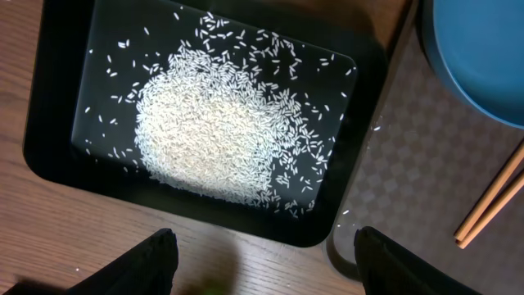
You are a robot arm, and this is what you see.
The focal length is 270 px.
Question: The gripper should point straight at the blue dish at pixel x=472, y=28. How far must it move in each in-plane direction?
Answer: 19.3 centimeters to the right and 6.5 centimeters up.

Question: The gripper needs to line up with the black tray at pixel x=57, y=160; what side-to-side move does that take?
Answer: 19.1 centimeters to the left.

Question: how far ahead along the gripper direction is the blue dish at pixel x=472, y=28
Answer: Approx. 19.8 centimeters.

Question: What advance is still needed to bring the fingertips level with the black tray at pixel x=57, y=160?
Answer: Approx. 14.3 centimeters.

